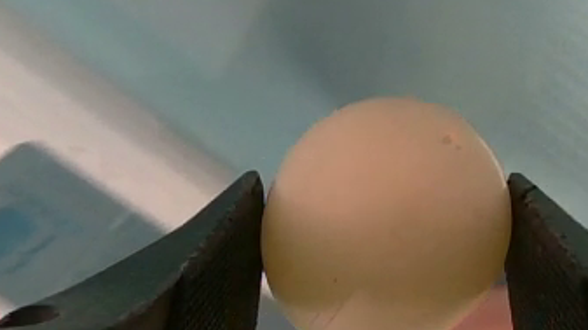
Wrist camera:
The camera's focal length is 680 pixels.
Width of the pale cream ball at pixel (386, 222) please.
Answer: It's about 5 cm across.
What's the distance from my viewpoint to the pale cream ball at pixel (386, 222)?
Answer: Approximately 12 cm.
